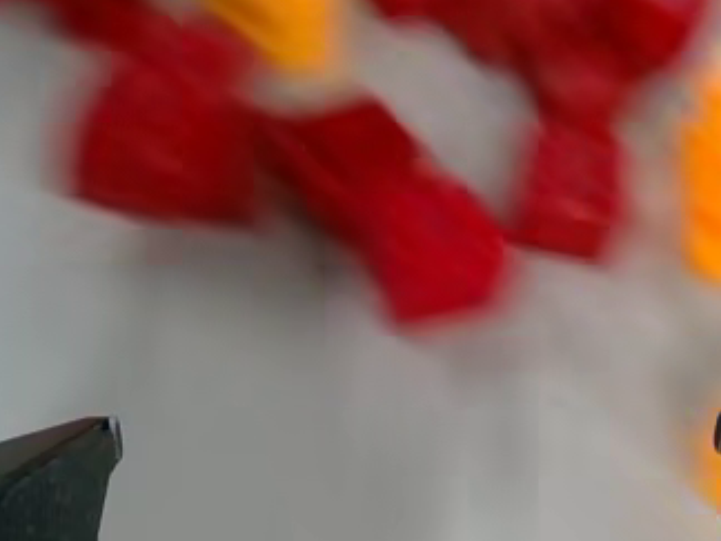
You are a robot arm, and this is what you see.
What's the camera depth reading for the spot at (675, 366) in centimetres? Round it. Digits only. 22
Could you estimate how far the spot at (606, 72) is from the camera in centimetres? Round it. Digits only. 28
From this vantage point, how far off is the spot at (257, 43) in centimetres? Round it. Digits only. 27
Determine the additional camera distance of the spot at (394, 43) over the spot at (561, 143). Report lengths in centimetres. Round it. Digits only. 5
